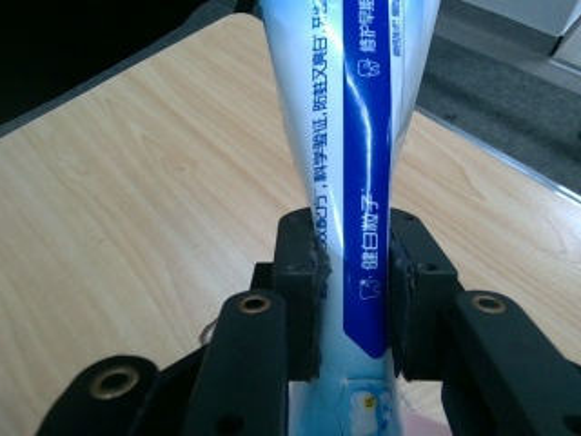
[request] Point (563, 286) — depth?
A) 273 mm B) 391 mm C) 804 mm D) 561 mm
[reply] A
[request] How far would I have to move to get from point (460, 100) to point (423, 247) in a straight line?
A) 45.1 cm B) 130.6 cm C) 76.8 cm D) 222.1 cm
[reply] B
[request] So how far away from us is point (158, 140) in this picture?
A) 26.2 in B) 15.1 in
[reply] B
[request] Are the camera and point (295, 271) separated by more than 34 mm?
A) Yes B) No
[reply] A
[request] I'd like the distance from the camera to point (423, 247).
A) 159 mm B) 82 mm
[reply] B
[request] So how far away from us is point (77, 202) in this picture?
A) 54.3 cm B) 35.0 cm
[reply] B
